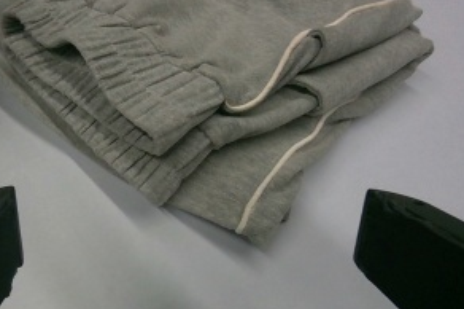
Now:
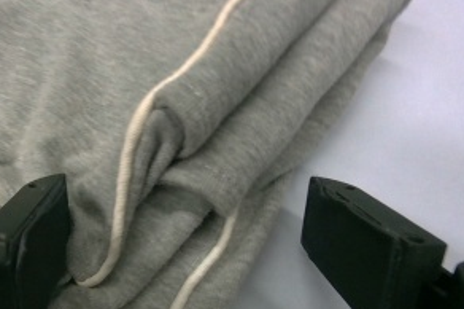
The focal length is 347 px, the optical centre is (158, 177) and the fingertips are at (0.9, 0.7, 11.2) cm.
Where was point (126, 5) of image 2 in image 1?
[272, 17]
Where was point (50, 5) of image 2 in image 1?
[222, 7]
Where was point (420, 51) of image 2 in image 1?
[429, 86]
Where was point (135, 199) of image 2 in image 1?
[282, 76]
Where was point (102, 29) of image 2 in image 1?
[254, 25]
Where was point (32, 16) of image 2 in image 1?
[211, 9]
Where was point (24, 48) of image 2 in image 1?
[206, 24]
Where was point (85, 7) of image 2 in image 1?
[243, 13]
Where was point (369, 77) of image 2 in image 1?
[399, 90]
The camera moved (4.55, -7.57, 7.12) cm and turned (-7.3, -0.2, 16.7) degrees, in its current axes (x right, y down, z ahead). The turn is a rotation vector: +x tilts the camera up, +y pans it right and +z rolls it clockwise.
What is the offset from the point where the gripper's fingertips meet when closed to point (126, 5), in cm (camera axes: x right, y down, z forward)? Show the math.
Same point in image 1: (272, 17)
Lens distortion: small
With the camera's turn undone = (272, 17) rotated by (7.3, 0.2, -16.7) degrees = (221, -69)
Shift in x = 221 − 126 = 95 px
Pixels from centre = 221 − 158 = 63 px
Depth = (focal length × move right − pixels from centre × move ahead) / shift = (347 × 4.55 − 63 × 7.12) / 95 = (1578.85 − 448.56) / 95 = 1130.29 / 95 = 11.9 cm
Right of the camera = (x − centre x) × depth / focal length = (126 − 158) × 11.9 / 347 = -1.1 cm
Down from the camera = (y − centre y) × depth / focal length = (5 − 177) × 11.9 / 347 = -5.9 cm
Offset = (right, down, depth) − fingertips = (-1.1, -5.9, 11.9) − (0.9, 0.7, 11.2) = (-2.0, -6.6, 0.7) cm
Between the fingers? no
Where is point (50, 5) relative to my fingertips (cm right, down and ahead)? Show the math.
Same point in image 1: (222, 7)
Lens distortion: small
With the camera's turn undone = (222, 7) rotated by (7.3, 0.2, -16.7) degrees = (166, -64)
Shift in x = 166 − 50 = 116 px
Pixels from centre = 166 − 158 = 8 px
Depth = (focal length × move right − pixels from centre × move ahead) / shift = (347 × 4.55 − 8 × 7.12) / 116 = (1578.85 − 56.96) / 116 = 1521.89 / 116 = 13.1 cm
Right of the camera = (x − centre x) × depth / focal length = (50 − 158) × 13.1 / 347 = -4.1 cm
Down from the camera = (y − centre y) × depth / focal length = (5 − 177) × 13.1 / 347 = -6.5 cm
Offset = (right, down, depth) − fingertips = (-4.1, -6.5, 13.1) − (0.9, 0.7, 11.2) = (-5.0, -7.2, 1.9) cm
Between the fingers? no
